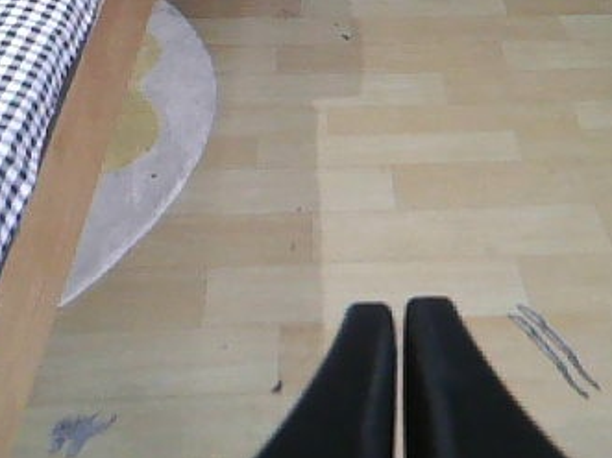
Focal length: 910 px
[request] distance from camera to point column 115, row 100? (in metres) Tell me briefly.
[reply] About 1.4m.
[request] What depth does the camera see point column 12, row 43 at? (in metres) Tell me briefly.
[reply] I'd say 1.0m.
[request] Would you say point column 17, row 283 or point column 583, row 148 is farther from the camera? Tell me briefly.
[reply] It would be point column 583, row 148.
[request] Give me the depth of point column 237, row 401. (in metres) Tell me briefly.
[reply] 1.3m.
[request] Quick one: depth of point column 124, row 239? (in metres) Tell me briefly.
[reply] Roughly 1.5m from the viewpoint.
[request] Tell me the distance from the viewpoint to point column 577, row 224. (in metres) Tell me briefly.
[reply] Close to 1.5m.
